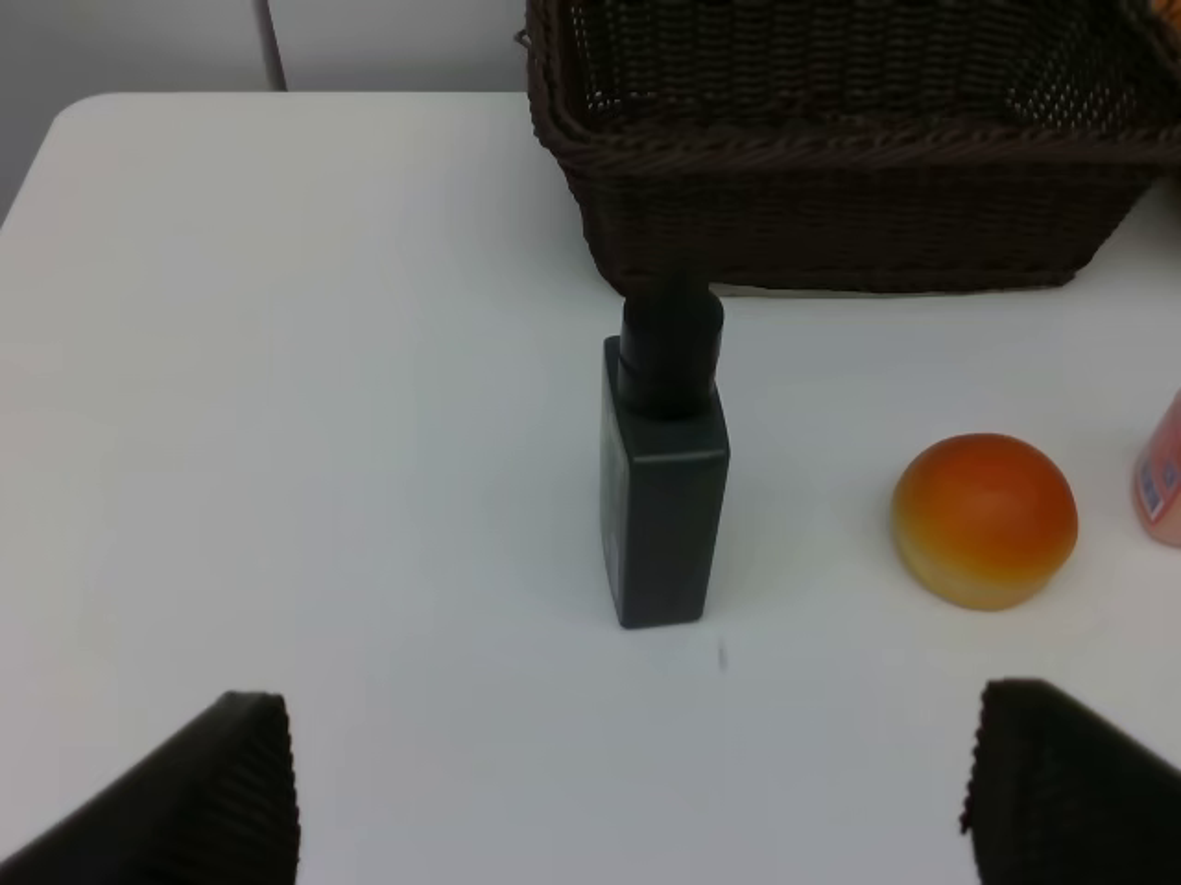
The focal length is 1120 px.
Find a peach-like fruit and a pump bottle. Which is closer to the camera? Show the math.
Peach-like fruit: pixel (988, 522), depth ≈ 41.0 cm
Pump bottle: pixel (665, 480), depth ≈ 34.7 cm
Comparison: 34.7 < 41.0
Closer to the camera: pump bottle
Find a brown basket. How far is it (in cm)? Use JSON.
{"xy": [831, 205], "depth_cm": 50.5}
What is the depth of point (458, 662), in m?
0.42
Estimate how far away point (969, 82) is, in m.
0.66
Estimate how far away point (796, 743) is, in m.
0.41
